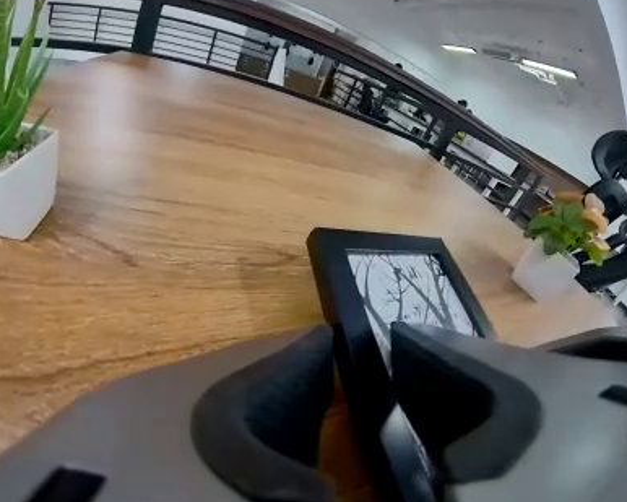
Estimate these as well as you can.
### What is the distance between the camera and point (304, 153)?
32.1 cm.

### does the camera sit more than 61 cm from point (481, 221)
nope

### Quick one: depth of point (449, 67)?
Roughly 422.2 cm.

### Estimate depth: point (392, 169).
Approximately 41.5 cm.

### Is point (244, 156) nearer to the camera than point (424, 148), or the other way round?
Point (244, 156) is nearer the lens.

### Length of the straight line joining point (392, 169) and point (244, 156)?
Roughly 27.7 cm in a straight line.

